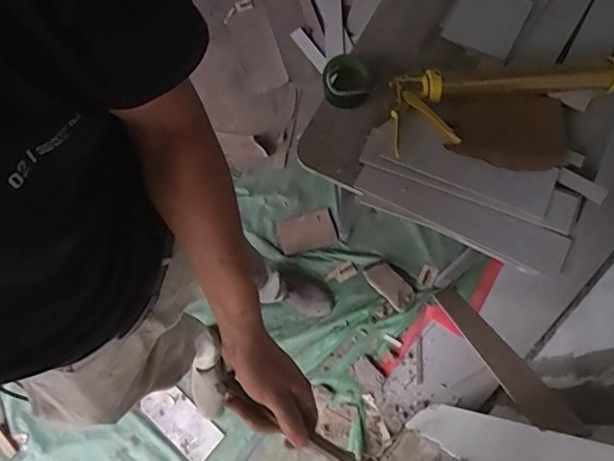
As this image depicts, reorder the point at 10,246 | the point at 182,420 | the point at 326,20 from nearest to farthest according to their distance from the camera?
the point at 10,246, the point at 182,420, the point at 326,20

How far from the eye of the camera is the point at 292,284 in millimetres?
1538

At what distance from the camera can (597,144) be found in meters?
0.925

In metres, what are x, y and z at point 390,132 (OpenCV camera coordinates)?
(0.160, -0.187, 0.926)

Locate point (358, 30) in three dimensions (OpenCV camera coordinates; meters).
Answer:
(0.194, -0.747, 1.823)

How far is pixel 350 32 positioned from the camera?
1826 millimetres

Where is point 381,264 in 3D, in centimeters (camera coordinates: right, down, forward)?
(23.9, 10.9, 157.1)

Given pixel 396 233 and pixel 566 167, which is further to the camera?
pixel 396 233

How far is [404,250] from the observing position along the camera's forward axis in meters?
1.597

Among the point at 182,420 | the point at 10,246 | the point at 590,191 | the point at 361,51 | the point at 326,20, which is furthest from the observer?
the point at 326,20

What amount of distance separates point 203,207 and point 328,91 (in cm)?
52.2

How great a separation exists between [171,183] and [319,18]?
1.533m

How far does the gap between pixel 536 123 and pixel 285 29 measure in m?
1.194

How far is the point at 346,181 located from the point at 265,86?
992 mm

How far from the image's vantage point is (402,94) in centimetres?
92.9

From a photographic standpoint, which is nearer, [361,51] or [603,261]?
[361,51]

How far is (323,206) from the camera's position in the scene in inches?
64.62

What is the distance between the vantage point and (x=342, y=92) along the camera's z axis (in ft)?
3.138

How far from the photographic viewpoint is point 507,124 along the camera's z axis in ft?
3.008

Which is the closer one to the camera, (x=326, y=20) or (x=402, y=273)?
(x=402, y=273)

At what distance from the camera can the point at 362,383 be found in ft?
4.927

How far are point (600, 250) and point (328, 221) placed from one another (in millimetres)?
853

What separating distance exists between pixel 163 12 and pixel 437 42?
0.793 m
